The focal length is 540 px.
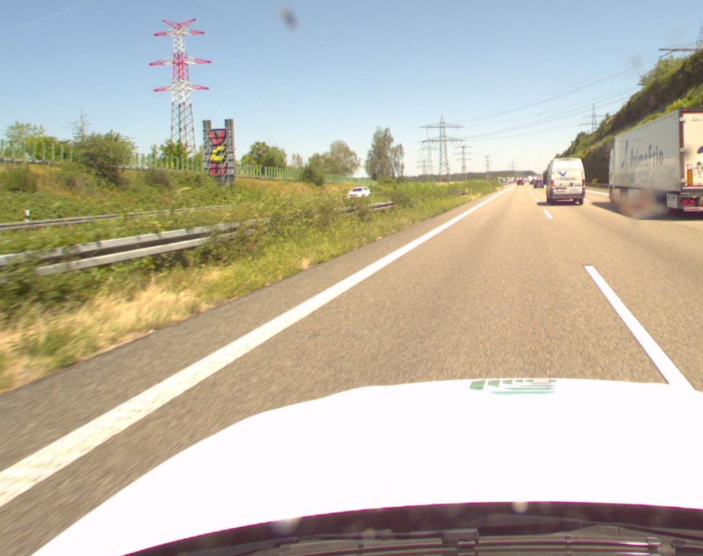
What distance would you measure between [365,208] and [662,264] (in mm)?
10986

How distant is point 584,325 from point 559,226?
11995 millimetres

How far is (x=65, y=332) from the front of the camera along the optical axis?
617 cm

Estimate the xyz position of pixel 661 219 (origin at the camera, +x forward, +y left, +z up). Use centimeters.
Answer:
(1725, -1101, 183)

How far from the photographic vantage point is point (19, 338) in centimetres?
678

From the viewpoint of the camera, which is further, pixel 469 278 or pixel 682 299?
pixel 469 278

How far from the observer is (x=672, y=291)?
649 cm

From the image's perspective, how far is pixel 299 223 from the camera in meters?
13.6

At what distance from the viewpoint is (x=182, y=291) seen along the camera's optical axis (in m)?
8.63

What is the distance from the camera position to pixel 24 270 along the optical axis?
680cm

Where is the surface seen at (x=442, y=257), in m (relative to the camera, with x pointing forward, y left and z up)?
(10.74, -1.82, 0.37)

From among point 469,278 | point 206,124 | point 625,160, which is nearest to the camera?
point 469,278

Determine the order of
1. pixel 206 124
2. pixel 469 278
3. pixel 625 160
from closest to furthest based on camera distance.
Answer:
1. pixel 469 278
2. pixel 625 160
3. pixel 206 124

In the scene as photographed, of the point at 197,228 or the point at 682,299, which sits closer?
the point at 682,299

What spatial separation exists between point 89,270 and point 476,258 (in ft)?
19.7

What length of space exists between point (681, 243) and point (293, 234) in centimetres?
882

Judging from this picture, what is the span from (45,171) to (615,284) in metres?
42.6

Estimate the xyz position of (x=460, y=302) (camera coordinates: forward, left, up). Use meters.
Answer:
(6.81, -1.38, -0.32)

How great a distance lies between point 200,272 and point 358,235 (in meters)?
5.61

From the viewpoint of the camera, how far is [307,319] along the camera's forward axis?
21.7 ft

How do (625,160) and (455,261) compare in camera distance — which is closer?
(455,261)

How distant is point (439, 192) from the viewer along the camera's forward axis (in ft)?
108

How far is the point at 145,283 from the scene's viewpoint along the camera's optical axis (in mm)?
8873
